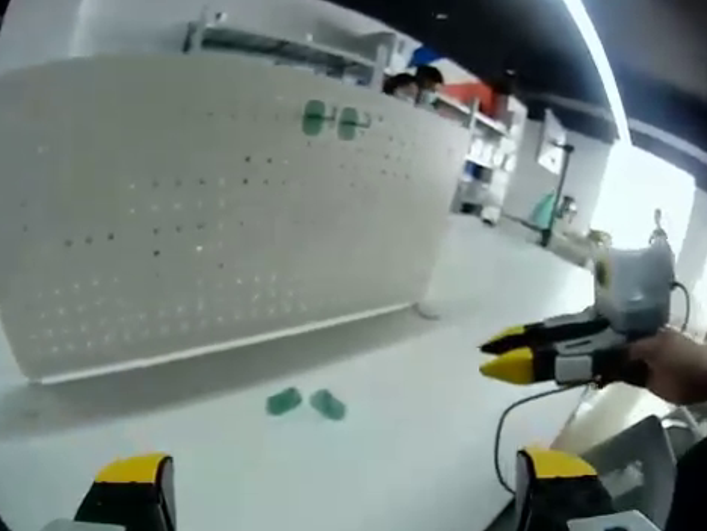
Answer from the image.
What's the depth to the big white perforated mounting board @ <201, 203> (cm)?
32.1 centimeters

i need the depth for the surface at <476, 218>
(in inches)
80.4 inches

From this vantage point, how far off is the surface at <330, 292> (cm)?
49.8 centimeters

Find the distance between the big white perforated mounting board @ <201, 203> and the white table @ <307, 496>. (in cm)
32.1 centimeters

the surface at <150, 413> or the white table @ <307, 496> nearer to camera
the white table @ <307, 496>

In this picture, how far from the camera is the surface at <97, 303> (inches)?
10.9 inches

